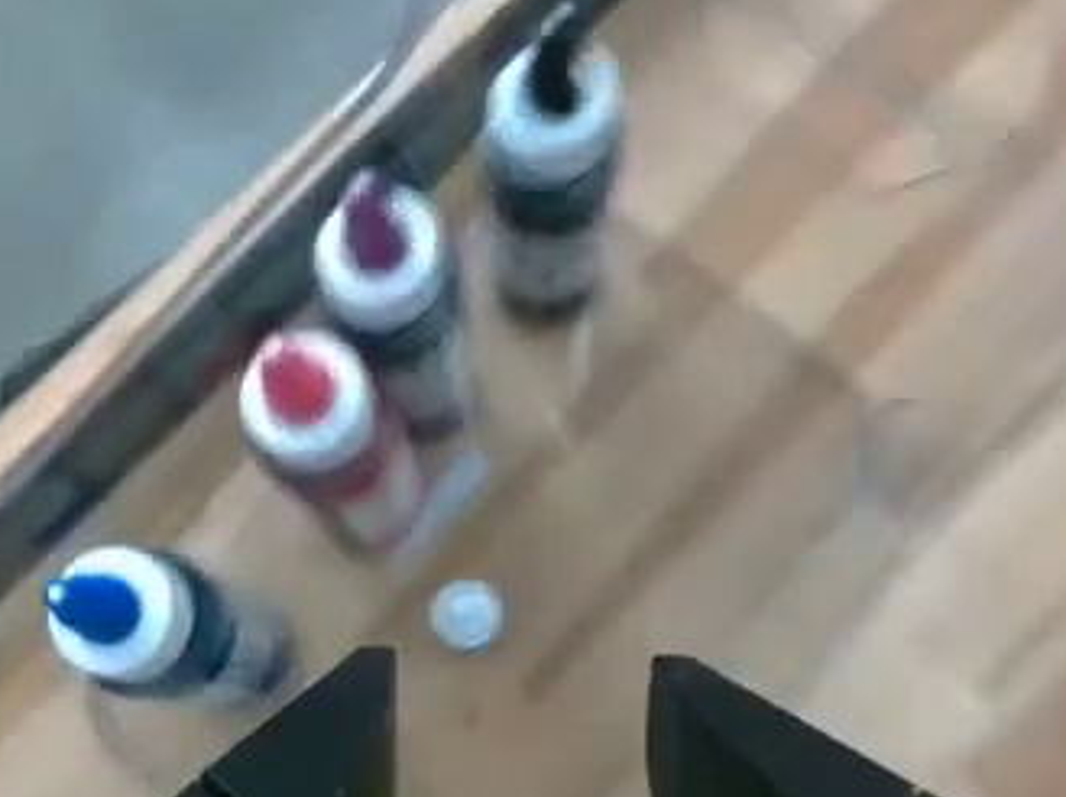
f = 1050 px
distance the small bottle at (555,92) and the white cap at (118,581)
148 mm
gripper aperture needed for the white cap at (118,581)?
31 mm
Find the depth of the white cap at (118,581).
219 mm
